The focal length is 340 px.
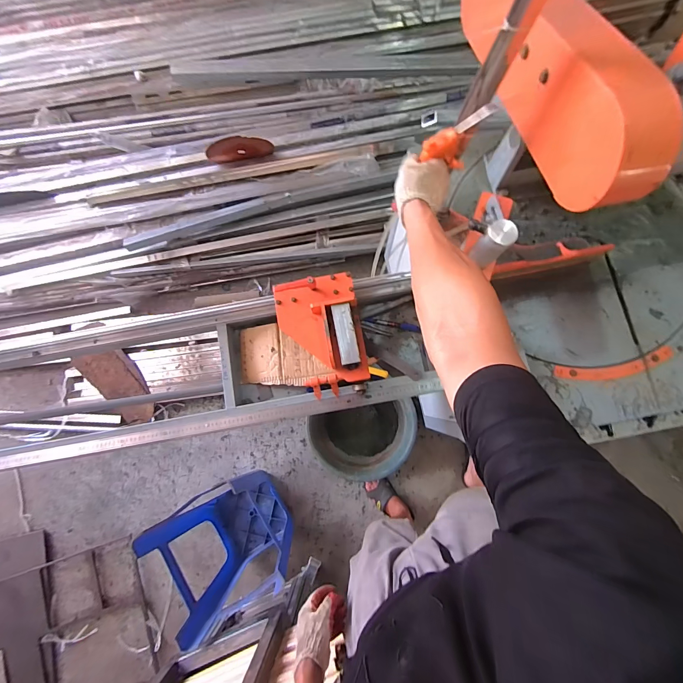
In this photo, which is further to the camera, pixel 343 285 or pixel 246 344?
pixel 246 344

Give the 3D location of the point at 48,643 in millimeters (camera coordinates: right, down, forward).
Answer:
(-1052, 1085, 1217)

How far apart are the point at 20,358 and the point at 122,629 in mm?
1063

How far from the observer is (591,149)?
397 millimetres

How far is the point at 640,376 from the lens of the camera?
701 mm

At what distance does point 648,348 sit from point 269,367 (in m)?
0.82

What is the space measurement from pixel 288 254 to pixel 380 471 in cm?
95.4

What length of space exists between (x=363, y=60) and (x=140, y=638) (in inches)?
93.57

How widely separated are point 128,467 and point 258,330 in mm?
976

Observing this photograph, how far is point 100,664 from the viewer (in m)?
1.21

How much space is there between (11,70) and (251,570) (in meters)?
2.28

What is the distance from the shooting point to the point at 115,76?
1.43m

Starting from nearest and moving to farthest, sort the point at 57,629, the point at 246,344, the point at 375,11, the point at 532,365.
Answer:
the point at 532,365 → the point at 246,344 → the point at 57,629 → the point at 375,11

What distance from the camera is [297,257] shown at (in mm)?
1472

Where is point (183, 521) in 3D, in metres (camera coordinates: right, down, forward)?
(-0.519, 0.591, 1.111)

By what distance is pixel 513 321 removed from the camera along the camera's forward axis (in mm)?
739

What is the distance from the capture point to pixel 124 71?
1.43 metres

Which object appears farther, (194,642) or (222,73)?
(222,73)

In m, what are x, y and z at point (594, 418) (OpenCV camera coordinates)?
(0.520, 0.158, 0.696)

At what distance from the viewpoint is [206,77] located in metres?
1.37

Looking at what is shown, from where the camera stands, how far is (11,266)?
4.629 ft

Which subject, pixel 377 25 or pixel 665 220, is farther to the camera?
pixel 377 25

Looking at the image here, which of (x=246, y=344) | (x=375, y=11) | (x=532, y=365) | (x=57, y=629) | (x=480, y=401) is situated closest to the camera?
(x=480, y=401)
